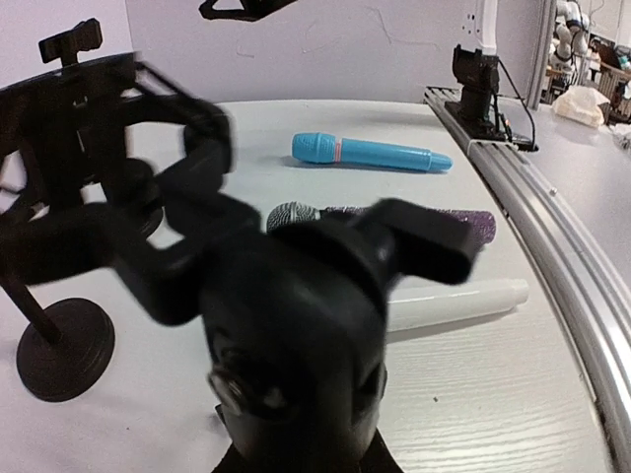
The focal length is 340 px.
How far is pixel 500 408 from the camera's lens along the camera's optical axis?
197 mm

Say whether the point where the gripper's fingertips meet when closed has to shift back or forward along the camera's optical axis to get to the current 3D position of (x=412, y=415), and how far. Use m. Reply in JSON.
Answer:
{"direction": "forward", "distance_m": 0.111}

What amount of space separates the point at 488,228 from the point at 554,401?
0.625ft

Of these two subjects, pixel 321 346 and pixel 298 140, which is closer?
pixel 321 346

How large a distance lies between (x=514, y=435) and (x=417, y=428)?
0.248 ft

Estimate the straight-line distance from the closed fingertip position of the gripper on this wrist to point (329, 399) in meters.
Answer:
0.05

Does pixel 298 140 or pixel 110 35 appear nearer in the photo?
pixel 298 140

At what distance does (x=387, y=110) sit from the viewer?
678 mm

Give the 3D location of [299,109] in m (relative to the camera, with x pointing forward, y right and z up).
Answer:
(0.692, -0.015, 0.260)

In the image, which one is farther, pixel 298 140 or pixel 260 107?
pixel 260 107

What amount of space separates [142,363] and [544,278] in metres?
0.40

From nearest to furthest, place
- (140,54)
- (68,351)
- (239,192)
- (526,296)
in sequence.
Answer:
(68,351) → (526,296) → (239,192) → (140,54)

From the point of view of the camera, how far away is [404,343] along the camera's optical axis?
0.25m

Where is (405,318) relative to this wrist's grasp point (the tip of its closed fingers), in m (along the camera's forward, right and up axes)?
(0.152, 0.077, -0.015)

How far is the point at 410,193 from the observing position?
41.9 centimetres

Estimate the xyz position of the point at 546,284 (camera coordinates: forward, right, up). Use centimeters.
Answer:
(28.6, 25.1, -5.6)

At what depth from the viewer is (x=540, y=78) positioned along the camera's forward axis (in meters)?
0.67

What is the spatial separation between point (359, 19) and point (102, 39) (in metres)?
0.58

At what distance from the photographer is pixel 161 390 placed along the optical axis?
222 mm

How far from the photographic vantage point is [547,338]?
0.24 m

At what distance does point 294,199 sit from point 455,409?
0.30m

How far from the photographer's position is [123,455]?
17.8 cm

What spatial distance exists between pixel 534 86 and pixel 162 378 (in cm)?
99.0

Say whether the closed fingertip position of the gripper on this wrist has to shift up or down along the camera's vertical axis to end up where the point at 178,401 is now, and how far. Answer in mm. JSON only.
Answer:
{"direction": "down", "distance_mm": 75}

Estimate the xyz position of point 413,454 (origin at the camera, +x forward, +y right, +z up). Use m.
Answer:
(0.181, 0.071, -0.149)

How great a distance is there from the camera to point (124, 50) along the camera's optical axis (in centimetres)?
68.2

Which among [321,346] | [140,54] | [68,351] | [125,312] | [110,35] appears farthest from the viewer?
[140,54]
